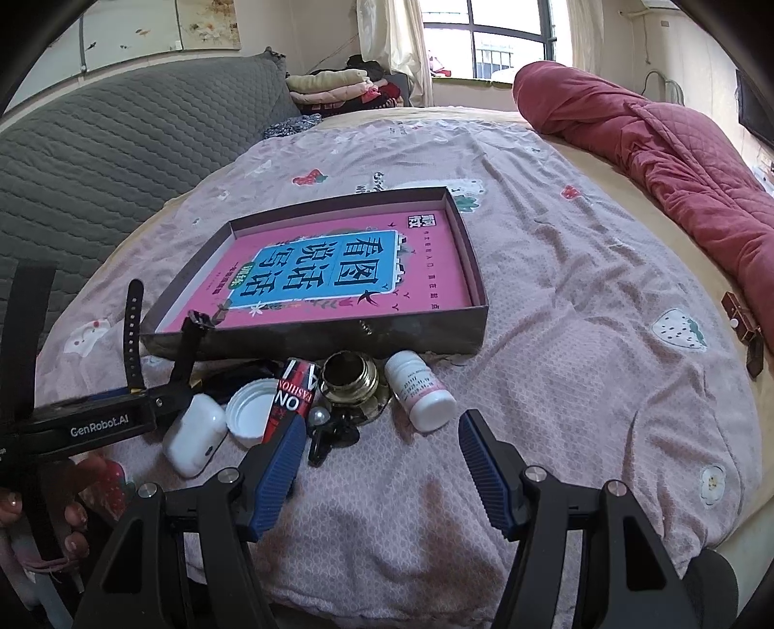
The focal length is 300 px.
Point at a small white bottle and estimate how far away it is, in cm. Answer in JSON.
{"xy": [428, 405], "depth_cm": 15.2}
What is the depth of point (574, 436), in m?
0.138
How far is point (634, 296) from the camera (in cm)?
21.0
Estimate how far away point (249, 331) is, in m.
0.188
